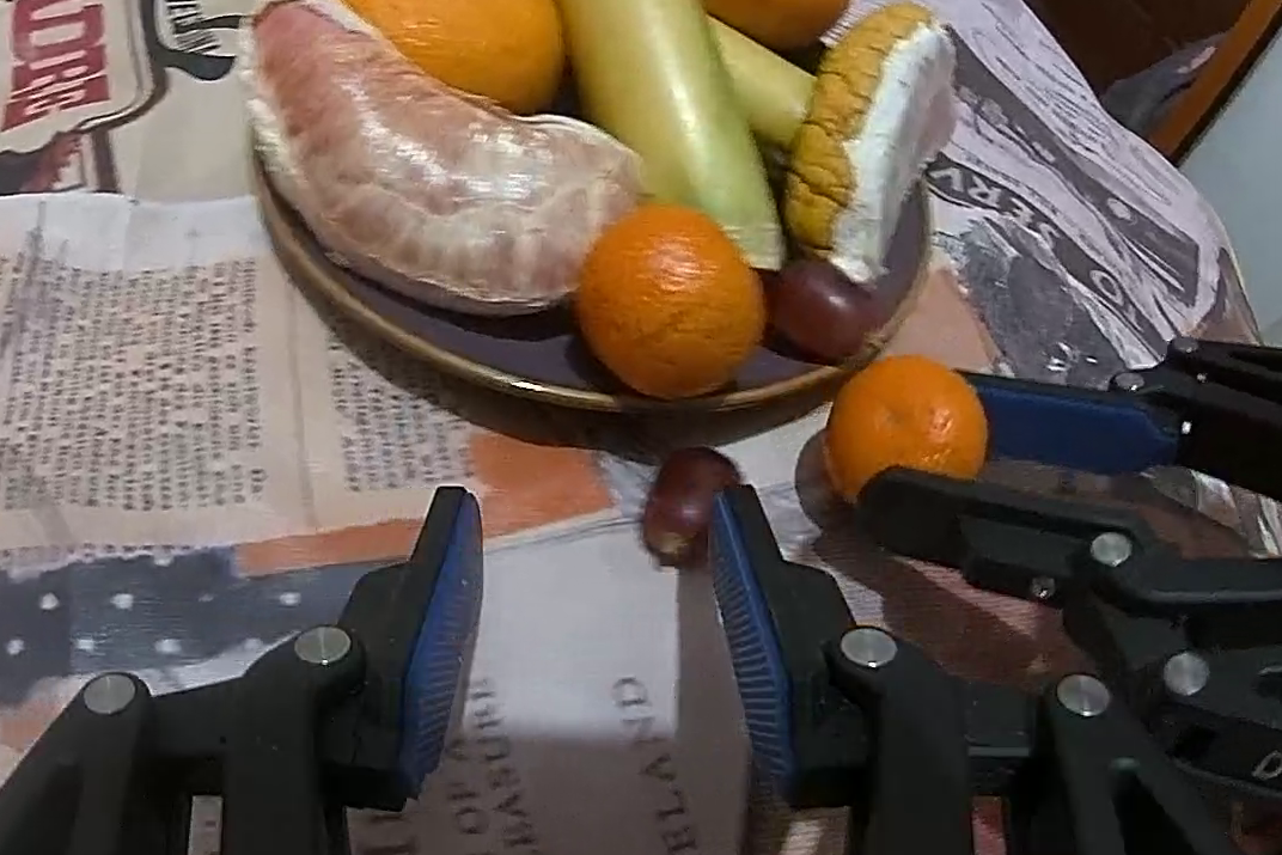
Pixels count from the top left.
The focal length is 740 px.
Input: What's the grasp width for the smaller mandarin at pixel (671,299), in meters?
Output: 0.036 m
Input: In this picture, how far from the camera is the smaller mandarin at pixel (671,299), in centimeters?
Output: 12.9 cm
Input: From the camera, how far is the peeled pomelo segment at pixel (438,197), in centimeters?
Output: 14.5 cm
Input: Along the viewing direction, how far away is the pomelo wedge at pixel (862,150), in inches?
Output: 6.4 in
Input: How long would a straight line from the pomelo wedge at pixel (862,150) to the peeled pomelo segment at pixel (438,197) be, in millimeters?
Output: 97 mm
